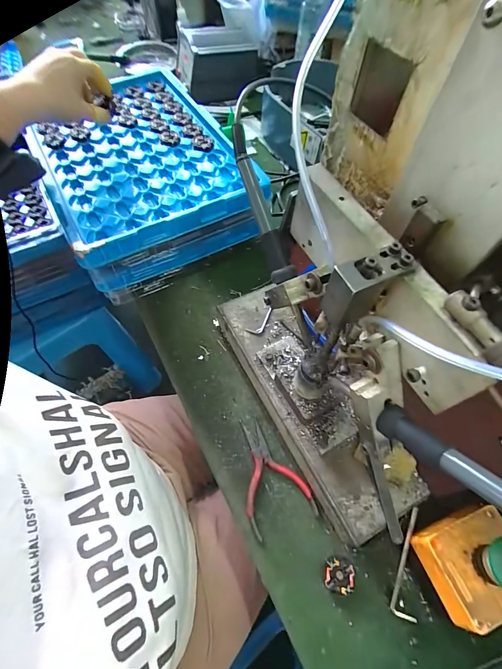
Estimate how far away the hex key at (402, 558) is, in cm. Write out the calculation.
Edge pixels: (414, 507), (412, 624)
True size across the line of sight ≈ 11.1 cm
Size in the image = sqrt((414 - 412)^2 + (624 - 507)^2) = 117 px
Focal length ≈ 330 px
Distance = focal length * true size / size in the image = 330 * 11.1 / 117 = 31.3 cm
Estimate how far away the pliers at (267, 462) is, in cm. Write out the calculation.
Edge pixels: (240, 421), (261, 544)
True size across the line of sight ≈ 13.9 cm
Size in the image = sqrt((261 - 240)^2 + (544 - 421)^2) = 125 px
Distance = focal length * true size / size in the image = 330 * 13.9 / 125 = 36.7 cm
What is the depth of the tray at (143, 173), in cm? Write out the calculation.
Edge pixels: (55, 210), (231, 142)
True size across the line of sight ≈ 28.7 cm
Size in the image = sqrt((231 - 55)^2 + (210 - 142)^2) = 189 px
Distance = focal length * true size / size in the image = 330 * 28.7 / 189 = 50.1 cm
